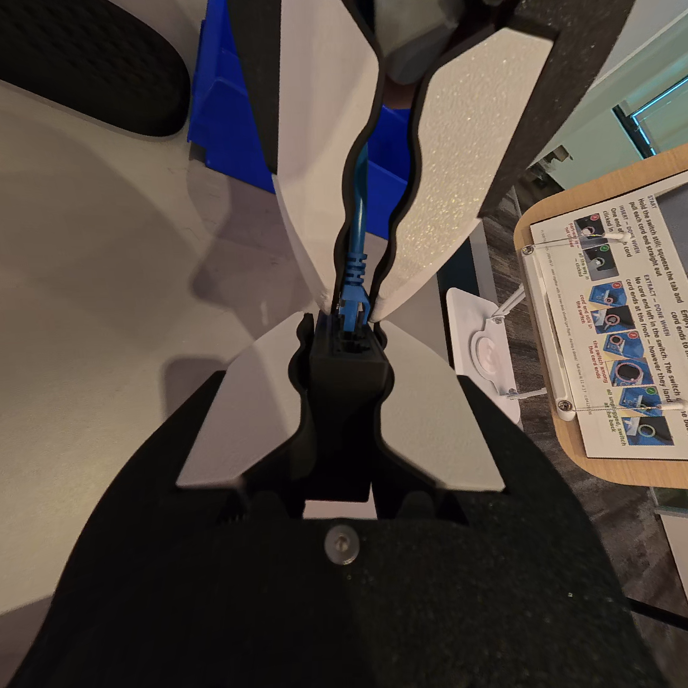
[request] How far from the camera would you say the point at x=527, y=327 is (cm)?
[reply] 225.1
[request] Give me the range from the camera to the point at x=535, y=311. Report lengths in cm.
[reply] 34.6
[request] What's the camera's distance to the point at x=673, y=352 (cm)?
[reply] 28.0
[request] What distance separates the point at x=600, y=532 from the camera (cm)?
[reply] 202.1
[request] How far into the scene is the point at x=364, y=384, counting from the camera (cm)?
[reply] 8.8
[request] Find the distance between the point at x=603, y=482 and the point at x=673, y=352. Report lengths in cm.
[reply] 284.7
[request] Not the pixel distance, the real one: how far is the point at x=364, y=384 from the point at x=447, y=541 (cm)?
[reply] 4.6
